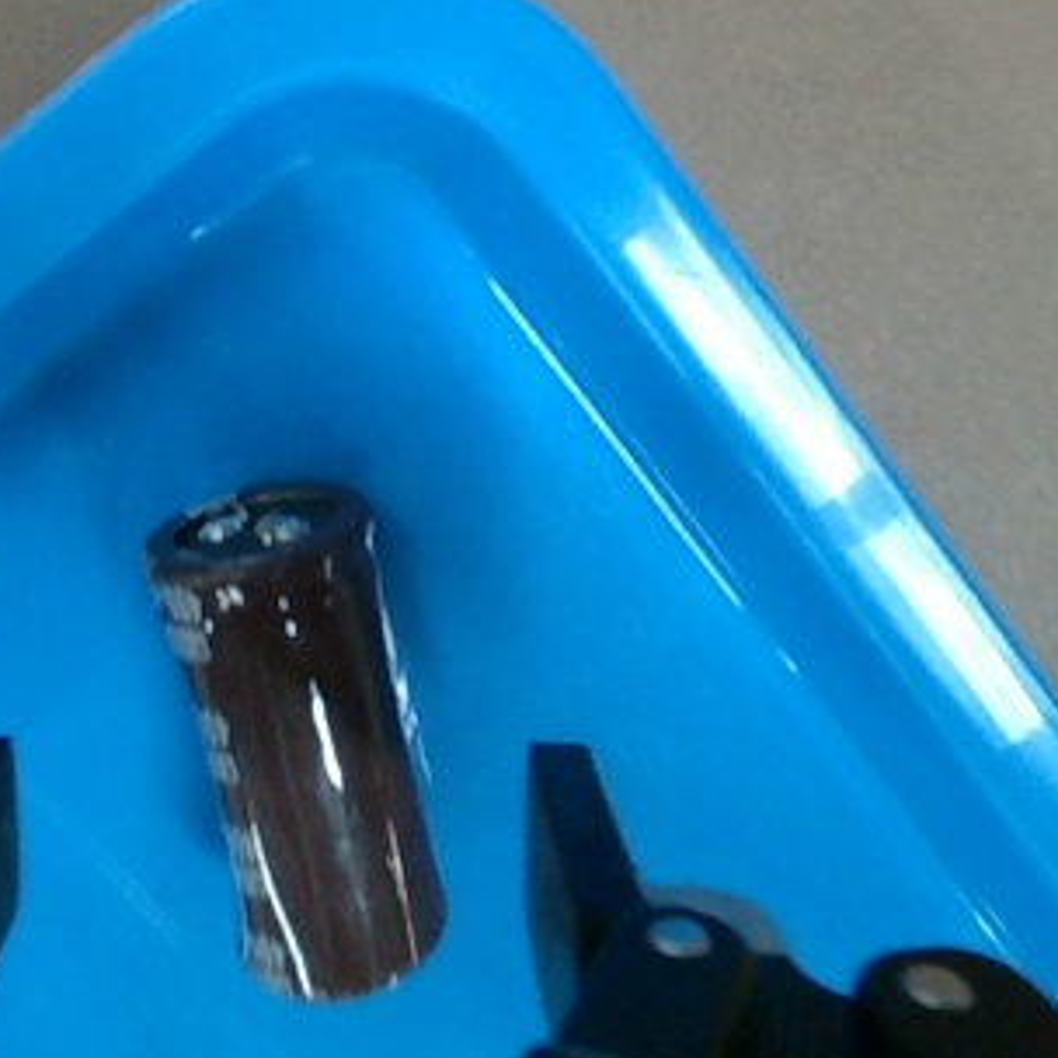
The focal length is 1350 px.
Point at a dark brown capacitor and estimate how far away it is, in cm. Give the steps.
Pixel: (301, 732)
Edges: (249, 491), (347, 997)
Span in the image = √((347 - 249)² + (997 - 491)²) = 515 px
Actual span ≈ 6.5 cm
Depth = focal length × actual span / span in the image = 1350 × 6.5 / 515 = 17.0 cm
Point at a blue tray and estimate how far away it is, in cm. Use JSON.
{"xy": [377, 15], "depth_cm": 14.3}
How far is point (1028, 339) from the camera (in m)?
0.18
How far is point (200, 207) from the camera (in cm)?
16.8
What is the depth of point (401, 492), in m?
0.18
